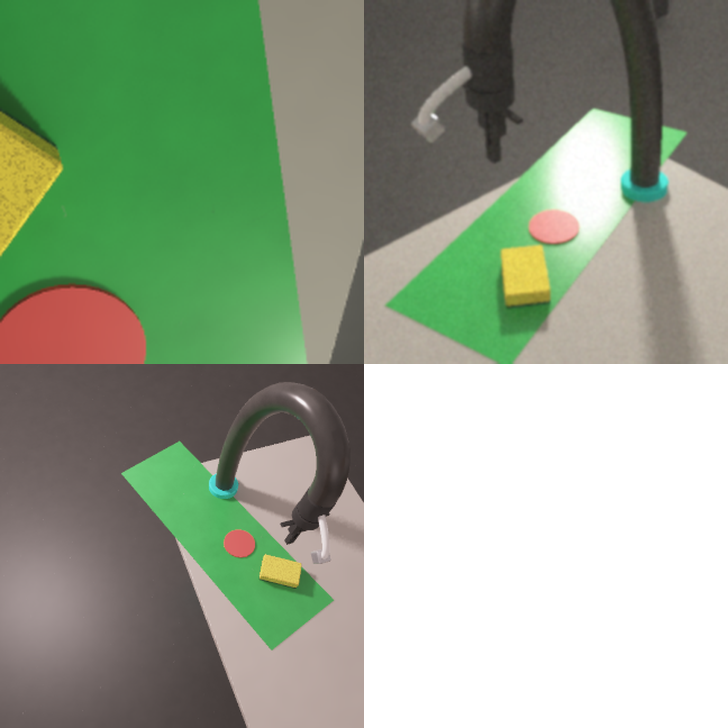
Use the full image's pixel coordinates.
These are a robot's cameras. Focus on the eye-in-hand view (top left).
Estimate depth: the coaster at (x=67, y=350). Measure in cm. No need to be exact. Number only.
35
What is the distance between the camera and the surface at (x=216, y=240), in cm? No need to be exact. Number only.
35
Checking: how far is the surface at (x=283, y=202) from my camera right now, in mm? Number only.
353
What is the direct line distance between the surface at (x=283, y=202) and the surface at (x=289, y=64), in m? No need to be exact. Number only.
0.07
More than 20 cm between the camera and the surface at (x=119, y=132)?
yes
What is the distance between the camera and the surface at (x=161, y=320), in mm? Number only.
361
